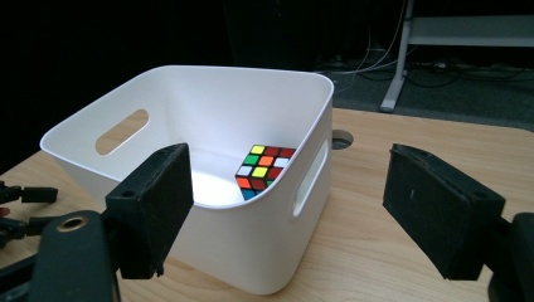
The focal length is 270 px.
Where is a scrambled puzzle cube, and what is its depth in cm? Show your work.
Location: (266, 160)
Edge pixels: (241, 190), (276, 147)
Span in pixels = sqrt((276 - 241)^2 + (190 - 147)^2) = 55 px
True span: about 6.5 cm
Depth = focal length * true span / span in pixels = 270 * 6.5 / 55 = 31.9 cm
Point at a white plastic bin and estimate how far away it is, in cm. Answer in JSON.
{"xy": [223, 110], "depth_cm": 36.6}
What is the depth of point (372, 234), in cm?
29.1
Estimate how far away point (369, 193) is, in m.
0.33
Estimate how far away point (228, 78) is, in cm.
32.9
